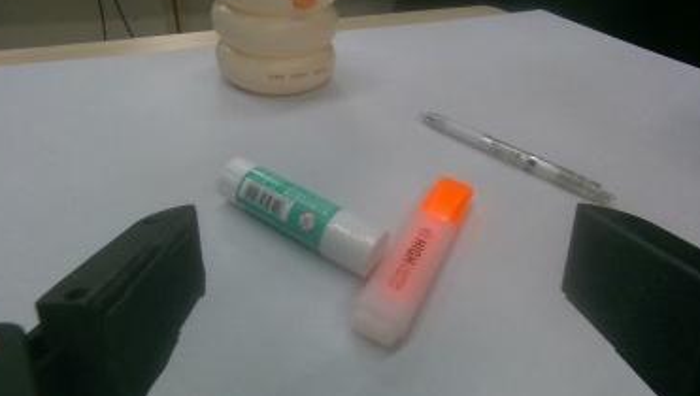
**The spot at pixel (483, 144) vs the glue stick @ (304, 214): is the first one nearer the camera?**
nope

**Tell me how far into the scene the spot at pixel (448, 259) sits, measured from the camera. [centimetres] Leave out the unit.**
22.4

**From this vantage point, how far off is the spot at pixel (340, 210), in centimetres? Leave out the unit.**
20.9

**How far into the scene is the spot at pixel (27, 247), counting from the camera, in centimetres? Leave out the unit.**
20.0

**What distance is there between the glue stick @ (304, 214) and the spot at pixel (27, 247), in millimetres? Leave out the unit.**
139

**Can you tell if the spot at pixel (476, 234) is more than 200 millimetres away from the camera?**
yep

